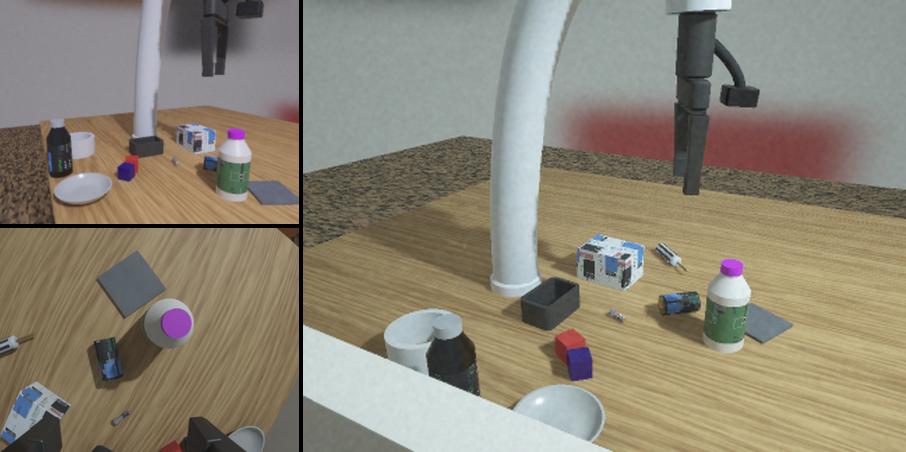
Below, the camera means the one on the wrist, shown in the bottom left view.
Relative to my fingers, the bowl is on my right.
Measured from the fingertips, the tile at [131, 283] is 26 cm away.
Lining the jaws up with the screwdriver requires a translation of 21 cm to the left and 3 cm up.
